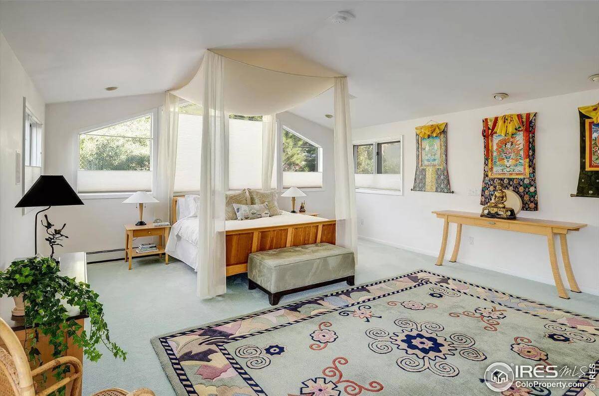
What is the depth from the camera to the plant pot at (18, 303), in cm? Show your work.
Edge pixels: (19, 294), (19, 316)
Actual size across the line of sight ≈ 10.3 cm
Size in pixels = 316 - 294 = 22 px
Focal length ≈ 340 px
Distance from the camera = focal length × actual size / size in pixels = 340 × 10.3 / 22 = 159.2 cm
